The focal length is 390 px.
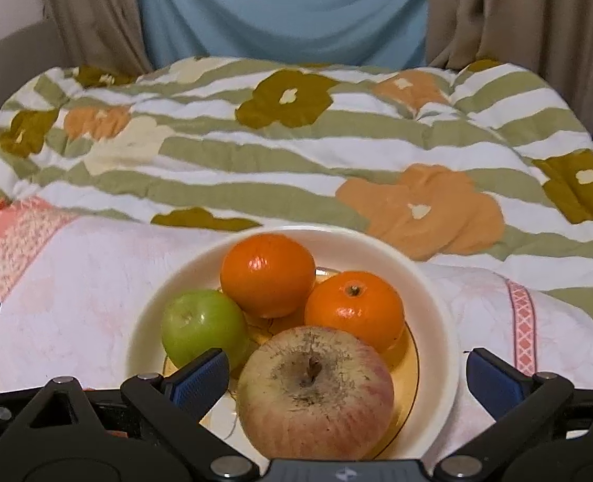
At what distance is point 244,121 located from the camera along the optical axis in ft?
2.94

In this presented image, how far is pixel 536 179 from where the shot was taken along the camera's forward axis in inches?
24.03

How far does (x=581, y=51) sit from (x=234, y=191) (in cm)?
115.8

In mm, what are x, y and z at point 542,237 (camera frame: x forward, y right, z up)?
(528, 383, 10)

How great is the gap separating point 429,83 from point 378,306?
97.8 cm

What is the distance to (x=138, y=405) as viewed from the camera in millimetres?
77

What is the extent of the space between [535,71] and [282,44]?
90.6 centimetres

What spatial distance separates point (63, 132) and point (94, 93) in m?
0.29

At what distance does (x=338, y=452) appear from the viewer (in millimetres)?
144

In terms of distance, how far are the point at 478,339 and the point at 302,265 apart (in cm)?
12.6

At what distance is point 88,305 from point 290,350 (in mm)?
214

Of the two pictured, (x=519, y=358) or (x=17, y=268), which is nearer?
(x=519, y=358)

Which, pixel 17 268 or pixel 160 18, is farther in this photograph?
pixel 160 18

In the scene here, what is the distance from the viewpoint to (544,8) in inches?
32.36

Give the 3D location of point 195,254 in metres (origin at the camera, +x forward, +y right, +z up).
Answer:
(0.276, -0.073, -0.009)

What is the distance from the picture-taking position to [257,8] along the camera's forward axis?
1.29 meters

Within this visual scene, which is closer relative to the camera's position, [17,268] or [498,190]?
[17,268]

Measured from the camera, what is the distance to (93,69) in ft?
4.32

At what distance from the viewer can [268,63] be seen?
1.04 meters

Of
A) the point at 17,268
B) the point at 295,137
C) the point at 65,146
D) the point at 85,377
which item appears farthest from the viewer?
the point at 65,146

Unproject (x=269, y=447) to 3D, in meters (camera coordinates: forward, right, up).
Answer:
(0.152, -0.014, -0.088)

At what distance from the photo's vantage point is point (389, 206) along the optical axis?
0.62 meters

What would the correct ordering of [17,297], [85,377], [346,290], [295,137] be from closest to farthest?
1. [346,290]
2. [85,377]
3. [17,297]
4. [295,137]
